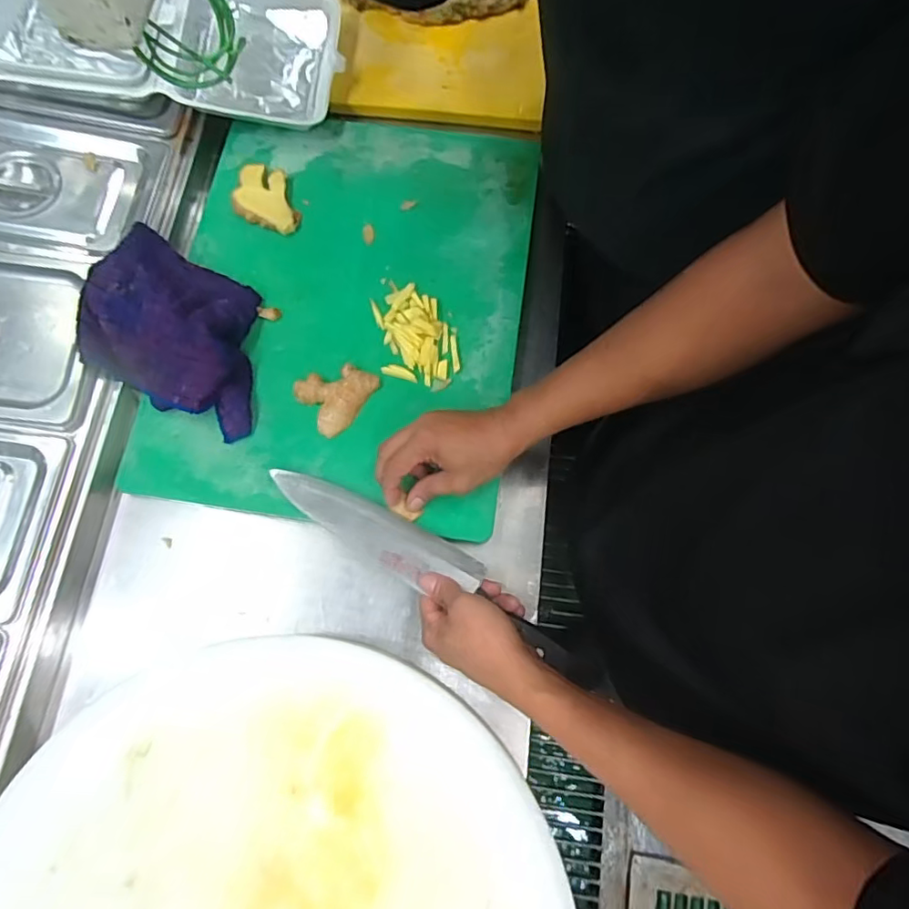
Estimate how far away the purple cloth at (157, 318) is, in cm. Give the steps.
Edges: (80, 290), (252, 394)
Actual span across the view ≈ 18.7 cm
Apparent span = √((252 − 80)² + (394 − 290)²) = 201 px
Focal length ≈ 570 px
Distance from the camera = focal length × actual span ÷ apparent span = 570 × 18.7 ÷ 201 = 53.0 cm
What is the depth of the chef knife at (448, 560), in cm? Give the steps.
Edges: (276, 486), (586, 667)
Actual span across the view ≈ 30.7 cm
Apparent span = √((586 − 276)² + (667 − 486)²) = 359 px
Distance from the camera = focal length × actual span ÷ apparent span = 570 × 30.7 ÷ 359 = 48.7 cm
